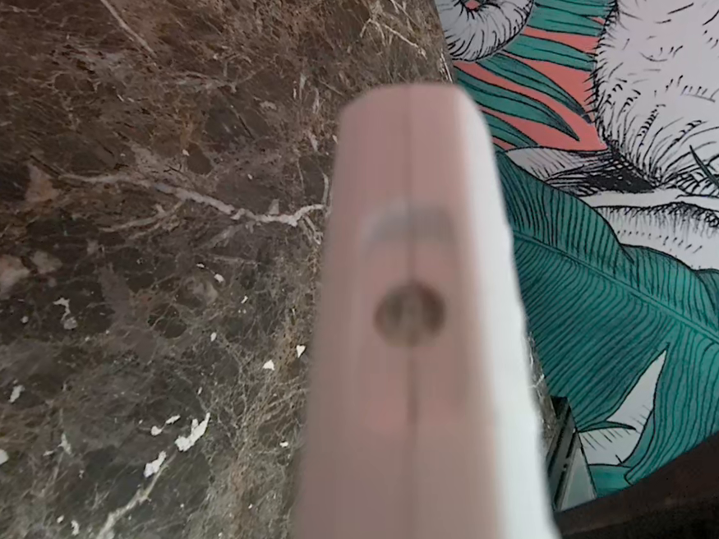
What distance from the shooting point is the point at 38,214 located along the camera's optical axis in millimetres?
242

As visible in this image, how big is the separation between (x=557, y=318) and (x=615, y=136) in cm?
26.3

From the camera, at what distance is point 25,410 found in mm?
227

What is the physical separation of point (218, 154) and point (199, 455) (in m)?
0.15

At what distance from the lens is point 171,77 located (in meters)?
0.31

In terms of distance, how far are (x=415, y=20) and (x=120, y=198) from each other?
0.48 m

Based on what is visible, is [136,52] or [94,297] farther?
[136,52]

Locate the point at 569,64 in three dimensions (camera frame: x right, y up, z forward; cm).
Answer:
(29.9, 27.4, 72.5)

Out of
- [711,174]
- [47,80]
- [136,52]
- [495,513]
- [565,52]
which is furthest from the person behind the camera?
[565,52]

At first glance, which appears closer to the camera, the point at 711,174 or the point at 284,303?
the point at 284,303

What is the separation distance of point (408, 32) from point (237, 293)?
16.68 inches

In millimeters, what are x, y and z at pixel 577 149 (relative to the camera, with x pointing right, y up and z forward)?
(314, 162, 742)

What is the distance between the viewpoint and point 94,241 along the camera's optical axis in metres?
0.26

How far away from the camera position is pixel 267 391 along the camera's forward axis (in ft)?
1.07

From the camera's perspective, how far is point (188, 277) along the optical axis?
295 mm

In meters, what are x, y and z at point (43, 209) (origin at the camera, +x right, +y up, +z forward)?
(-0.123, 0.025, 0.244)

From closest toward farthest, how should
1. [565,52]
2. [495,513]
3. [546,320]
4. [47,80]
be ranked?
[495,513], [47,80], [565,52], [546,320]

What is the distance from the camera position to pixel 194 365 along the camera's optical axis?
0.29m

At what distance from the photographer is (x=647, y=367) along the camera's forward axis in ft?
2.46

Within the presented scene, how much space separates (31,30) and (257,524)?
236 mm

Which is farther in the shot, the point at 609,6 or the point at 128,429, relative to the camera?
the point at 609,6

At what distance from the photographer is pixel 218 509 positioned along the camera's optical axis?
285mm

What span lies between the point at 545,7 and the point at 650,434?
1.941 feet
